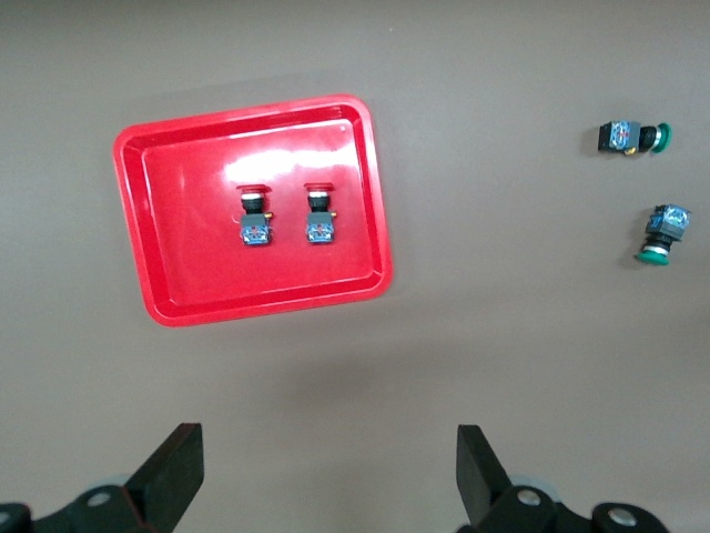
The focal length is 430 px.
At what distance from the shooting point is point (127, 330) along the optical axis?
1.963 feet

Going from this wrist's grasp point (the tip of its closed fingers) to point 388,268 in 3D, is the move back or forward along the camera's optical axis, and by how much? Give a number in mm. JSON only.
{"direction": "forward", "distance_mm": 403}

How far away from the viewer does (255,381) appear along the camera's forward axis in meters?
0.61

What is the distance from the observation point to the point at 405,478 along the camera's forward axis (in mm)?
634

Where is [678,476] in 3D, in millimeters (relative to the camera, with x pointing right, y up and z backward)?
(482, -310, -643)

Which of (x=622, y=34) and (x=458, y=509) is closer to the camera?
(x=622, y=34)

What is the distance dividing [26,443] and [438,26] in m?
0.82

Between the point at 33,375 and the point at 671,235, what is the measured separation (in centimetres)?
89.9

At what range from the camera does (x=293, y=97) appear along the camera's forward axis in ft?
1.85

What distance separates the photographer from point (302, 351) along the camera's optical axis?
607 mm

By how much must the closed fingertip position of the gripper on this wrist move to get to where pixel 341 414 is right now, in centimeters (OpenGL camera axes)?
(-1.5, -14.5, -45.6)

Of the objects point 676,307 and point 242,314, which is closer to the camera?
point 242,314

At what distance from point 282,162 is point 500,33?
1.091ft

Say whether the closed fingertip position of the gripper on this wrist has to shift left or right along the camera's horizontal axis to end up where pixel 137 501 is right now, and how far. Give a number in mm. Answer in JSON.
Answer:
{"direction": "left", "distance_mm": 47}

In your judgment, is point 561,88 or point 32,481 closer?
point 561,88

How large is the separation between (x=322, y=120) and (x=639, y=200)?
448mm

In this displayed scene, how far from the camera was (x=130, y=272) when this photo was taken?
58.8cm

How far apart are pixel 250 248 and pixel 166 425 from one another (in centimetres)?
28.7

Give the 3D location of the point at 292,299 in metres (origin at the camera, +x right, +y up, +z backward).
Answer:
(-0.088, -0.037, -0.574)

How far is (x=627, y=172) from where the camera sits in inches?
22.98

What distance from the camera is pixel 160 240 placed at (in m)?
0.58

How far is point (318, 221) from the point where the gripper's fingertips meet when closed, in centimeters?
41.3

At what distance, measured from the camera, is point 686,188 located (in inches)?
23.13

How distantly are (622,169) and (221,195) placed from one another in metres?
0.55

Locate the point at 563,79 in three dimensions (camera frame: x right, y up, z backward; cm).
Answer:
(27.2, 25.5, -56.6)
